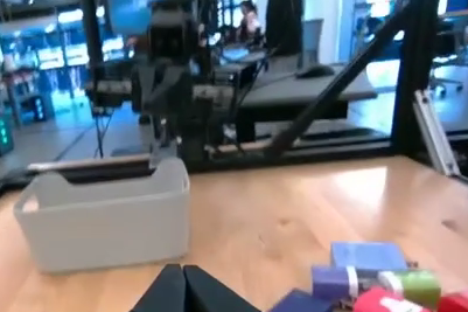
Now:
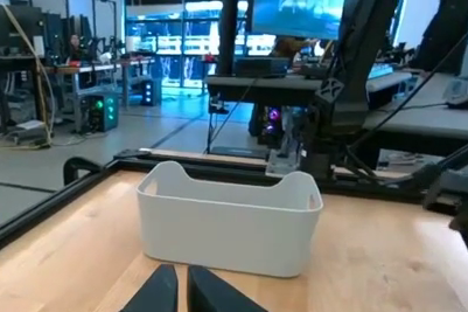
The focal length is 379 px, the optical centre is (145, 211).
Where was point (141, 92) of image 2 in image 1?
[32, 109]
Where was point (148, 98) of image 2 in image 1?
[41, 114]
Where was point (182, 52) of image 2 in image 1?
[66, 62]
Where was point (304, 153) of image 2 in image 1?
[179, 140]
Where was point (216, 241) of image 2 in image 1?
[102, 240]
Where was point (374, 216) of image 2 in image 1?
[247, 185]
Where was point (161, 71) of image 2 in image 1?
[49, 85]
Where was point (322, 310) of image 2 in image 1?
hidden
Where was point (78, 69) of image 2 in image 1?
out of view
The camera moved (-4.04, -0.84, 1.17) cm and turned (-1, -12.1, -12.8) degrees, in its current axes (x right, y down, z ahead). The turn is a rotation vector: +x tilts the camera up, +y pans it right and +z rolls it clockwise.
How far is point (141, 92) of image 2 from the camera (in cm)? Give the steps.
In image 1: (32, 109)
Lens distortion: small
With the camera's turn undone = (32, 109) rotated by (1, 12.1, 12.8) degrees = (139, 92)
Disparity in x = 139 - 141 = -2 px, too small to triangulate
Estimated depth ≈ 484.0 cm
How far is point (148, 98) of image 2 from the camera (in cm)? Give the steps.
In image 1: (41, 114)
Lens distortion: small
With the camera's turn undone = (41, 114) rotated by (1, 12.1, 12.8) degrees = (147, 98)
Disparity in x = 147 - 148 = -1 px, too small to triangulate
Estimated depth ≈ 485.5 cm
